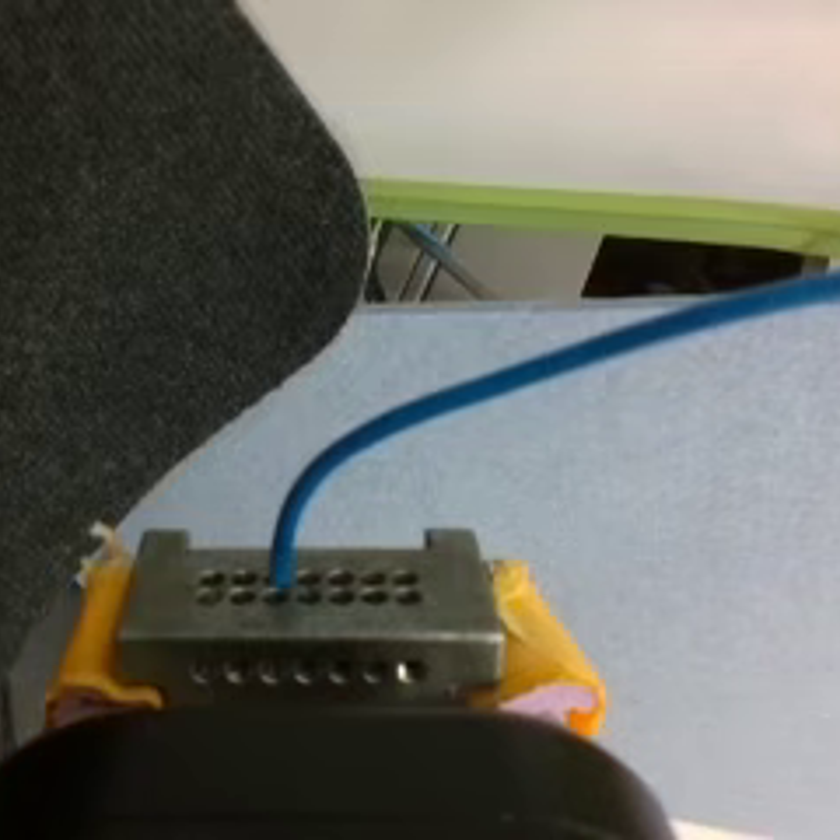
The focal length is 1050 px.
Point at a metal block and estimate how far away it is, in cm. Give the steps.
Location: (379, 635)
Opposite edges: (124, 615), (495, 615)
Apparent size = 495 − 124 = 371 px
Actual size ≈ 4.0 cm
Depth = focal length × actual size ÷ apparent size = 1050 × 4.0 ÷ 371 = 11.3 cm
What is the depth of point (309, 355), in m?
0.462
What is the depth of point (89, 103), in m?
0.412
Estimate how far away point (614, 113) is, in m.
0.373
